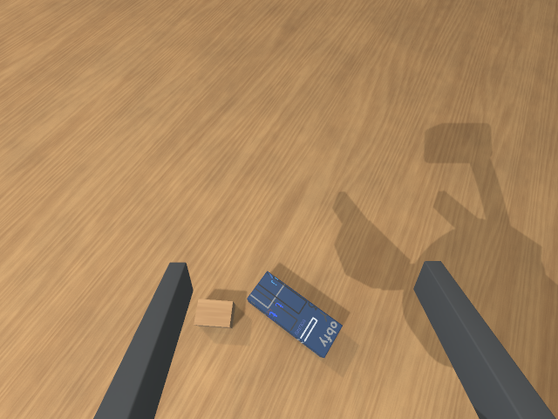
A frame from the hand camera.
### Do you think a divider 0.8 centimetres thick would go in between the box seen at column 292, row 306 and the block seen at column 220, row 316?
yes

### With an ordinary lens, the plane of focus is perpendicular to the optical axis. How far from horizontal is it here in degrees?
approximately 26 degrees

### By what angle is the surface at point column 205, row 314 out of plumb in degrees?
approximately 90 degrees

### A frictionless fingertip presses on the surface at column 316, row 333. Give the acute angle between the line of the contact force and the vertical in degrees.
approximately 0 degrees

